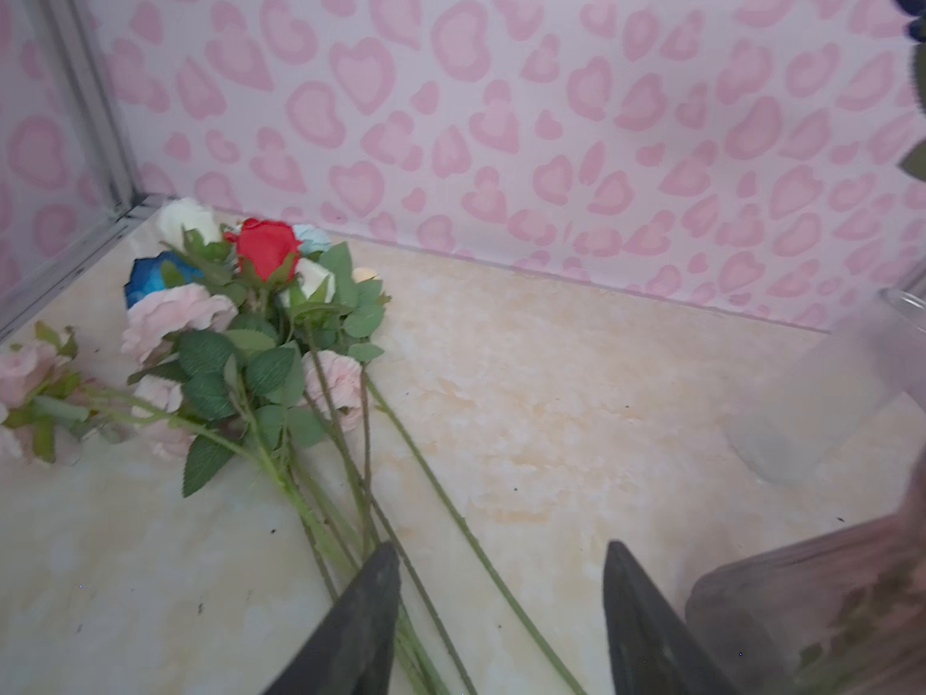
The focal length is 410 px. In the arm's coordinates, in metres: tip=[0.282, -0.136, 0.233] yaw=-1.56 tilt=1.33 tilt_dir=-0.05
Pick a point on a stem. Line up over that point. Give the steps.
Stem: pixel (515, 606)
Spot straight below the gripper: below the picture
Offset right in the picture ≈ 0.076 m
Offset up in the picture ≈ 0.063 m
Picture right, in the arm's axes = (cos(yaw), sin(yaw)) = (cos(-1.56), sin(-1.56)) = (0.011, -1.000)
Picture up, in the arm's axes = (-sin(yaw), cos(yaw)) = (1.000, 0.011)
Move = offset right × picture right + offset up × picture up = 0.076 × (0.011, -1.000) + 0.063 × (1.000, 0.011) = (0.064, -0.075) m
Target = tip + move = (0.282, -0.136) + (0.064, -0.075) = (0.346, -0.211) m
Distance to move = √(0.064² + (-0.075)²) = 0.099 m
Lined up already (within 0.02 m)? 0.099 ≥ 0.02, so no
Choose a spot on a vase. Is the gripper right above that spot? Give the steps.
Vase: pixel (896, 606)
Spot straight below the gripper: below the picture
Offset right in the picture ≈ 0.219 m
Offset up in the picture ≈ 0.028 m
Picture right, in the arm's axes = (cos(yaw), sin(yaw)) = (cos(-1.56), sin(-1.56)) = (0.011, -1.000)
Picture up, in the arm's axes = (-sin(yaw), cos(yaw)) = (1.000, 0.011)
Move = offset right × picture right + offset up × picture up = 0.219 × (0.011, -1.000) + 0.028 × (1.000, 0.011) = (0.030, -0.219) m
Target = tip + move = (0.282, -0.136) + (0.030, -0.219) = (0.312, -0.355) m
Distance to move = √(0.030² + (-0.219)²) = 0.221 m
Lined up (within 0.02 m)? 0.221 ≥ 0.02, so no
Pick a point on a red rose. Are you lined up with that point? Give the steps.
Red rose: pixel (266, 241)
Spot straight below the gripper: below the picture
Offset right in the picture ≈ -0.166 m
Offset up in the picture ≈ 0.268 m
Picture right, in the arm's axes = (cos(yaw), sin(yaw)) = (cos(-1.56), sin(-1.56)) = (0.011, -1.000)
Picture up, in the arm's axes = (-sin(yaw), cos(yaw)) = (1.000, 0.011)
Move = offset right × picture right + offset up × picture up = -0.166 × (0.011, -1.000) + 0.268 × (1.000, 0.011) = (0.266, 0.169) m
Target = tip + move = (0.282, -0.136) + (0.266, 0.169) = (0.548, 0.033) m
Distance to move = √(0.266² + 0.169²) = 0.315 m
Lined up (within 0.02 m)? 0.315 ≥ 0.02, so no
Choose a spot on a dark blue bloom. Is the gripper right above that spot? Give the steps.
Dark blue bloom: pixel (146, 279)
Spot straight below the gripper: below the picture
Offset right in the picture ≈ -0.270 m
Offset up in the picture ≈ 0.265 m
Picture right, in the arm's axes = (cos(yaw), sin(yaw)) = (cos(-1.56), sin(-1.56)) = (0.011, -1.000)
Picture up, in the arm's axes = (-sin(yaw), cos(yaw)) = (1.000, 0.011)
Move = offset right × picture right + offset up × picture up = -0.270 × (0.011, -1.000) + 0.265 × (1.000, 0.011) = (0.262, 0.273) m
Target = tip + move = (0.282, -0.136) + (0.262, 0.273) = (0.544, 0.137) m
Distance to move = √(0.262² + 0.273²) = 0.378 m
Lined up (within 0.02 m)? 0.378 ≥ 0.02, so no
